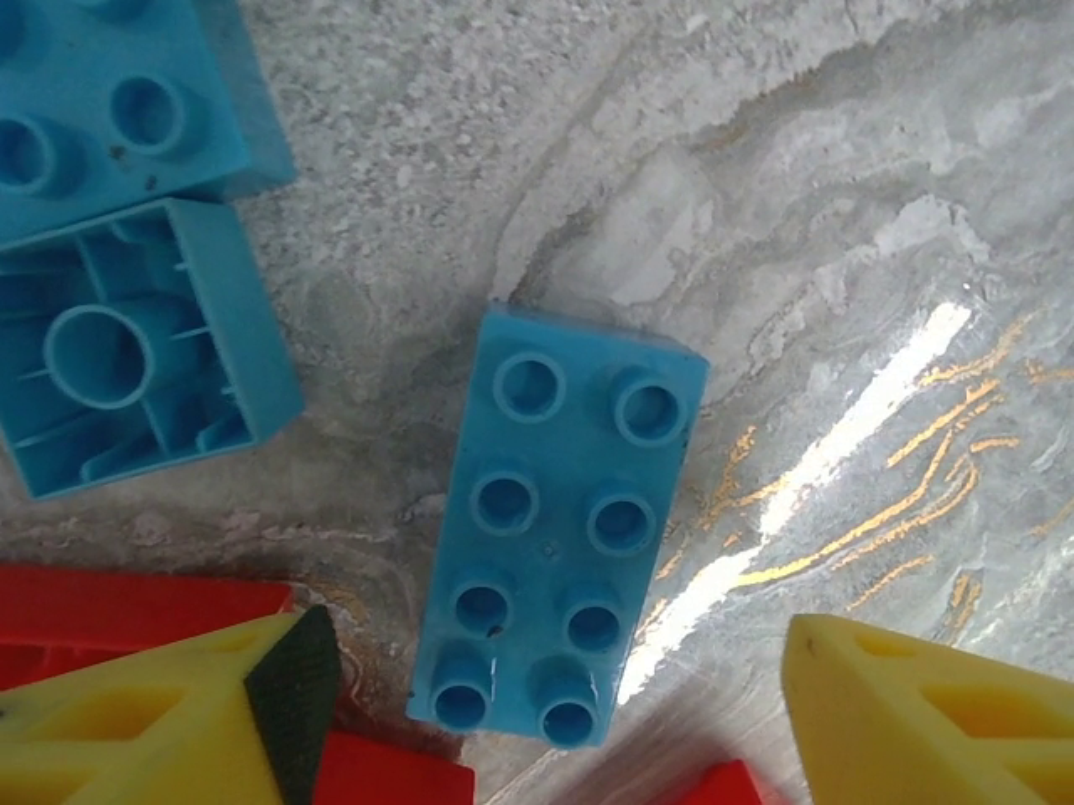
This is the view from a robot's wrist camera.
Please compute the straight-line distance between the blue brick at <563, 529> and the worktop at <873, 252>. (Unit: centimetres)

Estimated: 6.7 cm.

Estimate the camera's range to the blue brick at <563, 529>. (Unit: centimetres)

9.2 cm.

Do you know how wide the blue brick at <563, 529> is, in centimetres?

About 3.0 cm across.

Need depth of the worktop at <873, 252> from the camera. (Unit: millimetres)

Close to 105 mm.

